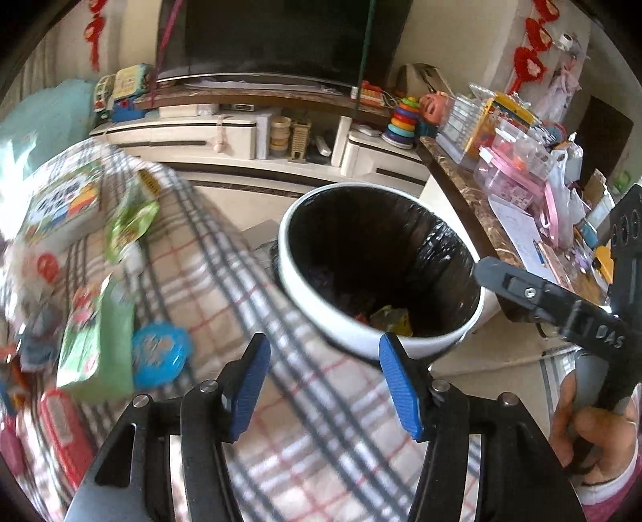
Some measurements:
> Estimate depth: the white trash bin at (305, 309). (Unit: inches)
roughly 6.8 in
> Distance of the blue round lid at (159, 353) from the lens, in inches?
roughly 5.1 in
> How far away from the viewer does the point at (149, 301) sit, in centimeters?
roughly 15.9 cm
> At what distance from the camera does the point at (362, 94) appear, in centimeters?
roughly 83.8 cm
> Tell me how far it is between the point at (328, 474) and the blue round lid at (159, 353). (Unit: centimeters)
roughly 13.1 cm
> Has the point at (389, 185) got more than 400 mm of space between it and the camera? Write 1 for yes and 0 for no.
1
